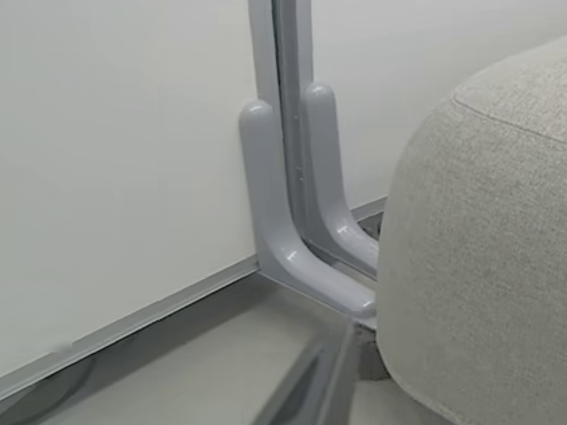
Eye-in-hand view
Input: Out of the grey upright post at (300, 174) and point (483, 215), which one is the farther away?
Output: the grey upright post at (300, 174)
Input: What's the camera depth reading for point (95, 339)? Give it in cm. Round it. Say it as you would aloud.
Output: sixty-five centimetres
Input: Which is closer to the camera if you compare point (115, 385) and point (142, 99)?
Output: point (142, 99)
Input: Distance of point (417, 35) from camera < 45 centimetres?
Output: no
